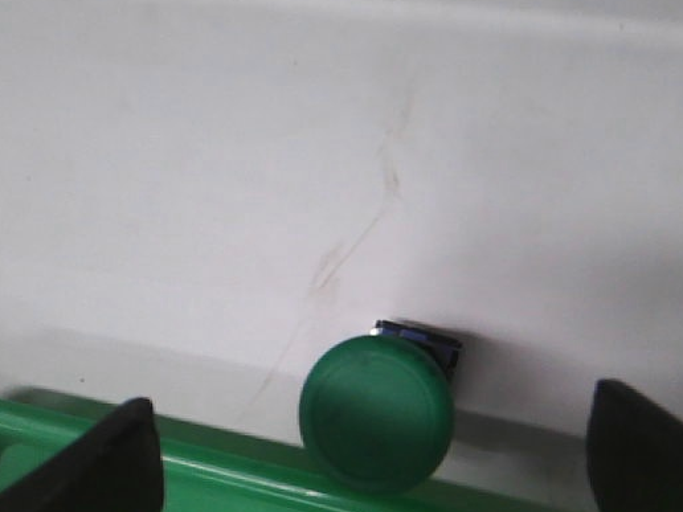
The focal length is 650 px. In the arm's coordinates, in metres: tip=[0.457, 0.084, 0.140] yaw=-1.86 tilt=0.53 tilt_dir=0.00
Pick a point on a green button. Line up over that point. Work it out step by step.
Green button: pixel (376, 412)
Where the gripper would land: (412, 417)
Error right in the picture ≈ -0.009 m
Error up in the picture ≈ 0.002 m
Picture right, in the arm's axes = (cos(yaw), sin(yaw)) = (cos(-1.86), sin(-1.86)) = (-0.285, -0.958)
Picture up, in the arm's axes = (-sin(yaw), cos(yaw)) = (0.958, -0.285)
Move = error right × picture right + error up × picture up = -0.009 × (-0.285, -0.958) + 0.002 × (0.958, -0.285) = (0.004, 0.008) m
New position = tip + move = (0.457, 0.084) + (0.004, 0.008) = (0.461, 0.092) m
Distance to move = √(0.004² + 0.008²) = 0.009 m
Lined up before the move (within 0.02 m)? 0.009 < 0.02, so yes
